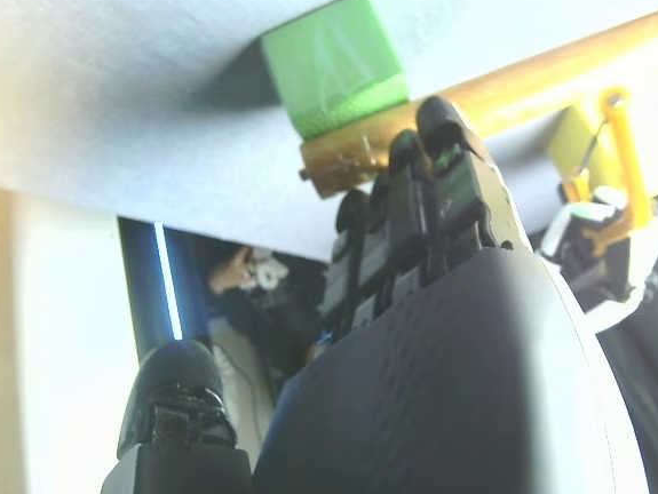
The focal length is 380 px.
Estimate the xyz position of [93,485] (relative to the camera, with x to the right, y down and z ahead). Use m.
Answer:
(-0.221, 0.225, 0.367)

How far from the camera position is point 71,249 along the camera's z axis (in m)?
0.43

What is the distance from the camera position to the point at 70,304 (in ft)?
1.34

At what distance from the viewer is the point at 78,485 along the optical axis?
1.187 ft

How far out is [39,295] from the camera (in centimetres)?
40.2

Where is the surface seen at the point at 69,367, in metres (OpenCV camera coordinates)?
(-0.253, 0.119, 0.391)

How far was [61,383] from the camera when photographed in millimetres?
383

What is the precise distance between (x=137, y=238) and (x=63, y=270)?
0.258ft

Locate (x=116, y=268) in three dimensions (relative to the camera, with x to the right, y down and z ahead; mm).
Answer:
(-233, 24, 441)

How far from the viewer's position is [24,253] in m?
0.41

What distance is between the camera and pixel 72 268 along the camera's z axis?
421 millimetres

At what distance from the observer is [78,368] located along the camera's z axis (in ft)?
1.29

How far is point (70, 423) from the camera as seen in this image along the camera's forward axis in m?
0.38

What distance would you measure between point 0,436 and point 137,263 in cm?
20.3
